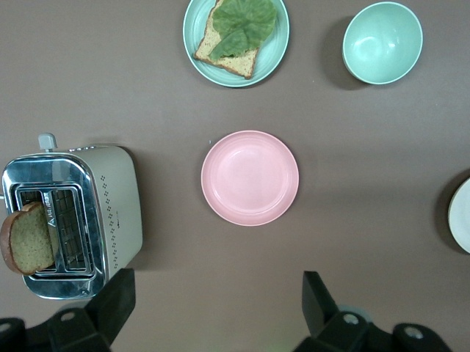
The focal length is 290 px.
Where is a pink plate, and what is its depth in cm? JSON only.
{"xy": [250, 171], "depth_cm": 60.0}
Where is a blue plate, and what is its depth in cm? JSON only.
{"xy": [275, 45], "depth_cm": 54.1}
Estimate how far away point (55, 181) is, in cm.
43.8
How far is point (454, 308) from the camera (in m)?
0.632
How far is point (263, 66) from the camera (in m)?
0.550
